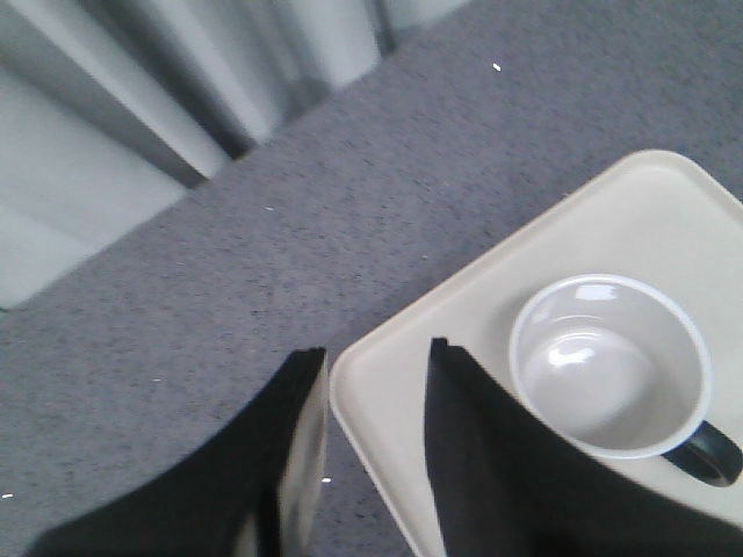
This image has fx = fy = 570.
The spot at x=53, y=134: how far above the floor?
11.7 cm
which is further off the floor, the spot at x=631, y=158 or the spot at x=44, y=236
the spot at x=44, y=236
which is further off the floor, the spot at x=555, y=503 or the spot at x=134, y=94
the spot at x=555, y=503
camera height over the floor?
38.8 cm
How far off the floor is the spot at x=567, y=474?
30.8 cm
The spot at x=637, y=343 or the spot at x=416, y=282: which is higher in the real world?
the spot at x=637, y=343
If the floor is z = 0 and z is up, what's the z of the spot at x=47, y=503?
0.0 cm
